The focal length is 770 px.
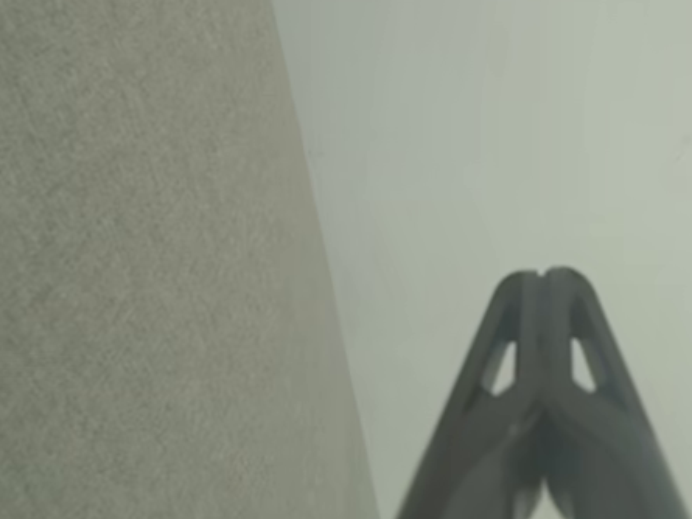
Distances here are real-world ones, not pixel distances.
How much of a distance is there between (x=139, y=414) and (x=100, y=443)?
0.066 ft

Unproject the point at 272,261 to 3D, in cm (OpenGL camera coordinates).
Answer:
(-3.2, -0.1, -36.5)

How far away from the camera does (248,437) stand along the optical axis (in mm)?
343

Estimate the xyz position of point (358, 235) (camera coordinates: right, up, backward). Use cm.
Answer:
(1.1, 2.3, -74.7)

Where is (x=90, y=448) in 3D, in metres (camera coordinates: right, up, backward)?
(-0.071, -0.054, -0.246)

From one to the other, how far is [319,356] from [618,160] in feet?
1.13

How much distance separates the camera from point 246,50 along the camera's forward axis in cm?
33.4

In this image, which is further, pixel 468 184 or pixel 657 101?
pixel 468 184

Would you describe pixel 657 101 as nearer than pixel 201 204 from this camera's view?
No

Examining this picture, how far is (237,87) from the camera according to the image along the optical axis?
32.7 cm

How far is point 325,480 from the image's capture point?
43.7cm

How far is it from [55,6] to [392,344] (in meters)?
0.62

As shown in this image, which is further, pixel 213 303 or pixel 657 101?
pixel 657 101

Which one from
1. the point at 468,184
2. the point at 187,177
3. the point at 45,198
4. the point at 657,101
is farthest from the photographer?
the point at 468,184

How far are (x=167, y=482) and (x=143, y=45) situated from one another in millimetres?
145

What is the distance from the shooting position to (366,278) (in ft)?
2.55

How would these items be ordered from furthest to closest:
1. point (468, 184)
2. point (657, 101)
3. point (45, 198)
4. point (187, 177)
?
point (468, 184) > point (657, 101) > point (187, 177) > point (45, 198)

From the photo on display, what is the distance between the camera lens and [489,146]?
652 mm

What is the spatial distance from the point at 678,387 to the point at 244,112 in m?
0.61

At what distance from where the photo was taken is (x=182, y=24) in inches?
11.30

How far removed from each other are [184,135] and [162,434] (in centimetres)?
10.2

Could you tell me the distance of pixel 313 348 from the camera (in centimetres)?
41.5

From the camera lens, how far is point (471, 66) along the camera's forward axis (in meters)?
0.61
